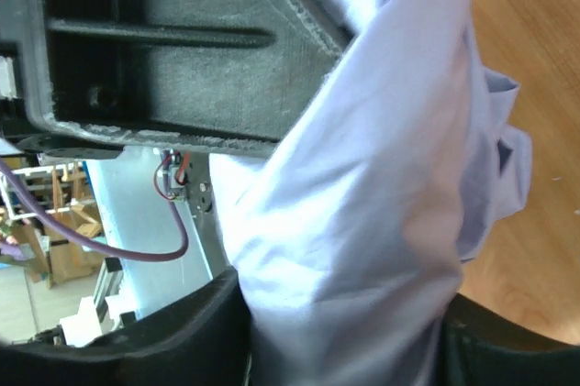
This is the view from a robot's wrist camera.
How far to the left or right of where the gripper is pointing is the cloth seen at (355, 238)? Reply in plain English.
The arm's lateral step to align the jaws with the cloth seen at (355, 238) is 1.2 centimeters right.
